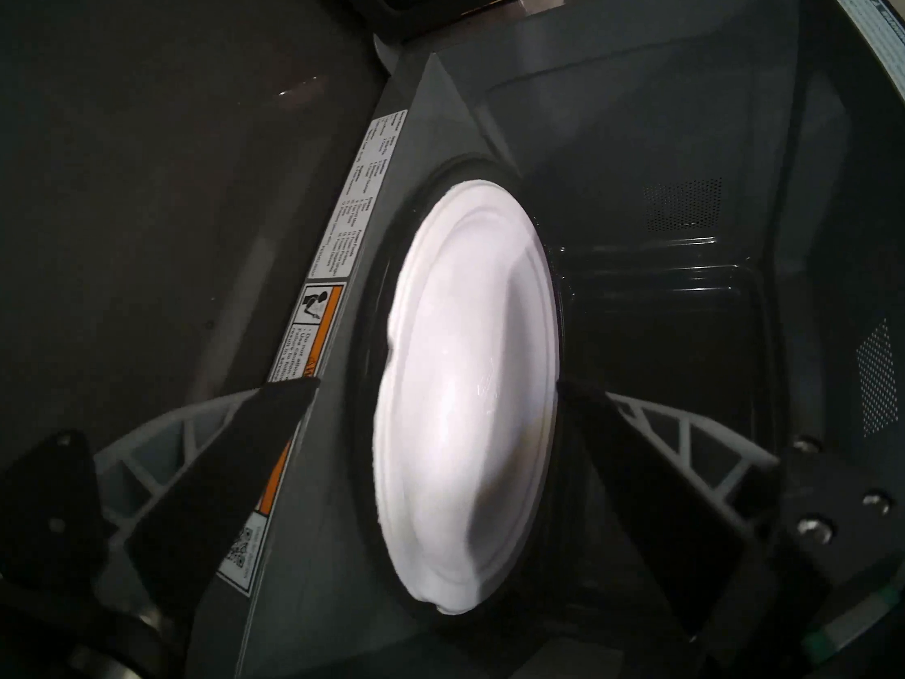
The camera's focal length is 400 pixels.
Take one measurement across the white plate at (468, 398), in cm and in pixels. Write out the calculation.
Real size ≈ 23.5 cm
Opposite edges: (438, 609), (496, 185)
Apparent size = √((496 - 438)² + (609 - 185)²) = 428 px
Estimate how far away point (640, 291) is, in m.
0.439
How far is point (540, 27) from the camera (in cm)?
22.8
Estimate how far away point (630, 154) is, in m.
0.302
